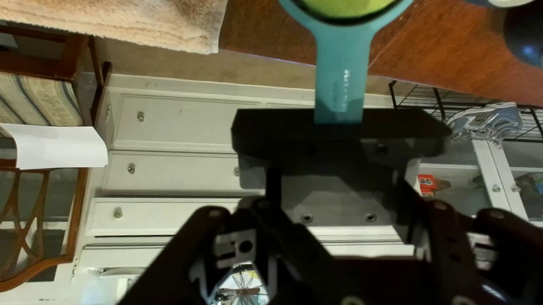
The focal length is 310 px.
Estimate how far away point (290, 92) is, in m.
1.55
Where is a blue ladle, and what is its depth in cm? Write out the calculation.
Pixel: (344, 35)
Edges: (345, 19), (345, 123)
Span in the image = 123 - 19 = 104 px
Actual span ≈ 4.5 cm
Depth = focal length · actual span / span in the image = 310 · 4.5 / 104 = 13.4 cm
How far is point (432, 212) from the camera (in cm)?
11.7
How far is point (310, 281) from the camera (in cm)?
7.5
